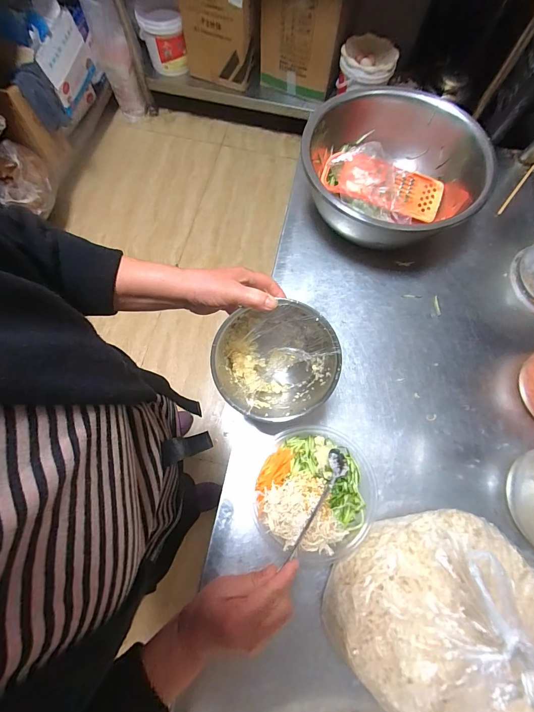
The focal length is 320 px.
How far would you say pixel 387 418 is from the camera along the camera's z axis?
53.0 centimetres

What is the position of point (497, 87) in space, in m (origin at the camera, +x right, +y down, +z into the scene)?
(0.954, -1.113, 1.335)

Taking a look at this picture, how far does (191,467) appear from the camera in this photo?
123.9cm

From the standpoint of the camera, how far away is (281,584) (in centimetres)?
32.2

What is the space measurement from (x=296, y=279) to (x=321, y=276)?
4.7 centimetres

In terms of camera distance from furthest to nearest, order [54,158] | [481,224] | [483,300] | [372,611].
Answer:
[54,158] → [481,224] → [483,300] → [372,611]

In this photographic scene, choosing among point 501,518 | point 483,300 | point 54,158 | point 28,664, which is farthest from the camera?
point 54,158

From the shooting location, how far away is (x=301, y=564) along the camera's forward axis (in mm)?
454

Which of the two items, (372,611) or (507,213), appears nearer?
(372,611)

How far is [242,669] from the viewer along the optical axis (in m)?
0.420

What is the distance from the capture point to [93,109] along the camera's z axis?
1678 mm

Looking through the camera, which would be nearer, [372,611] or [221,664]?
[372,611]

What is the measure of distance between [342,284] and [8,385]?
1.758 ft

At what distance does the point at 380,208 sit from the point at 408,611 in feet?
2.132

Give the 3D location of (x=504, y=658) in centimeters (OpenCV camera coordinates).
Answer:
(22.3, 28.4, 30.3)

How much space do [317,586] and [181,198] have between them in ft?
5.697

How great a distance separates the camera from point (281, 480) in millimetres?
442

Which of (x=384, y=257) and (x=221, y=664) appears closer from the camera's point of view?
(x=221, y=664)

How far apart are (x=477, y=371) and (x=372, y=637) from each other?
42.8cm

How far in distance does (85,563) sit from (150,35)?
7.105 ft

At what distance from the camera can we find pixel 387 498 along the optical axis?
1.608 ft

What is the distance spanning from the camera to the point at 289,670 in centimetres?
42.4

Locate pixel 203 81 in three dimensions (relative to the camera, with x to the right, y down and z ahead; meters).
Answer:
(-0.335, -1.439, 1.693)
